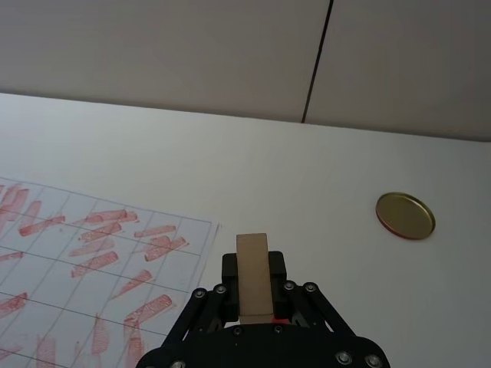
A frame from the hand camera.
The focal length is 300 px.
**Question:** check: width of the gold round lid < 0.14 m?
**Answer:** yes

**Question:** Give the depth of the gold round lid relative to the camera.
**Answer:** ~0.359 m

